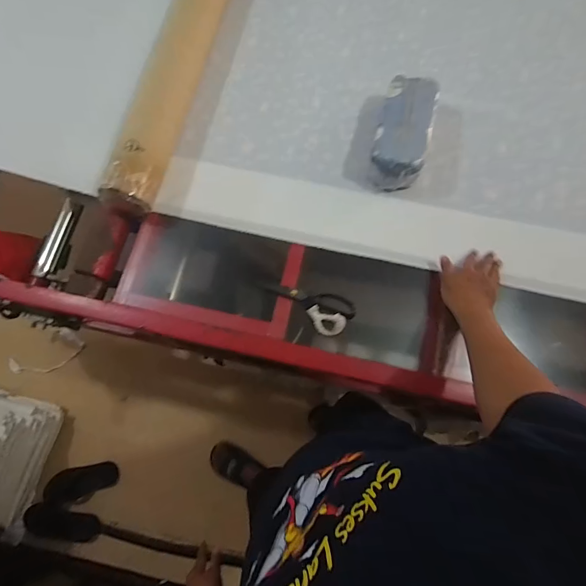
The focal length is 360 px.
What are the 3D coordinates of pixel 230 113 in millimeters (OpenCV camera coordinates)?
(-149, -425, 850)

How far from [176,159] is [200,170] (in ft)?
0.195

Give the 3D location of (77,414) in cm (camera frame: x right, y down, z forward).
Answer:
(-93.9, 52.9, 156.4)

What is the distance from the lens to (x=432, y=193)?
80.9 cm

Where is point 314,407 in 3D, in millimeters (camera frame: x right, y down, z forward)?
(87, 462, 1448)

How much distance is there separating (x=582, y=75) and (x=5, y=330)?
2.171m

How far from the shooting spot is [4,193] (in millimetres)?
1837

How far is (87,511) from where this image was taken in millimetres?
1433

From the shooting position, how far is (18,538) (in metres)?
1.413

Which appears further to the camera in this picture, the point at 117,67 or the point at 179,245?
the point at 117,67

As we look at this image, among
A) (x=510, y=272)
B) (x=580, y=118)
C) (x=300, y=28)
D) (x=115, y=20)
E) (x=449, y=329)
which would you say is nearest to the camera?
(x=449, y=329)

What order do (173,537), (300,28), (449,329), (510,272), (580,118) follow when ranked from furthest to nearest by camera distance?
(173,537)
(510,272)
(300,28)
(580,118)
(449,329)

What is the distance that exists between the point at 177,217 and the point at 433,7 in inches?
35.03

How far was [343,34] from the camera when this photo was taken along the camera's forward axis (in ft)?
3.036

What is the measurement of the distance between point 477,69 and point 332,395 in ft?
3.586

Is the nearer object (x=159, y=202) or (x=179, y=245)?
(x=159, y=202)

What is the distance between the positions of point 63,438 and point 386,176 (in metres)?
1.639

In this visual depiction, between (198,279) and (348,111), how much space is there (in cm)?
57.9

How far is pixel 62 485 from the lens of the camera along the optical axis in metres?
1.437

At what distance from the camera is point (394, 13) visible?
0.965 meters

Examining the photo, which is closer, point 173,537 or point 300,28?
point 300,28

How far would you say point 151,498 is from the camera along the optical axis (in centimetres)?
149.5

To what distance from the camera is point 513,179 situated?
0.754 m
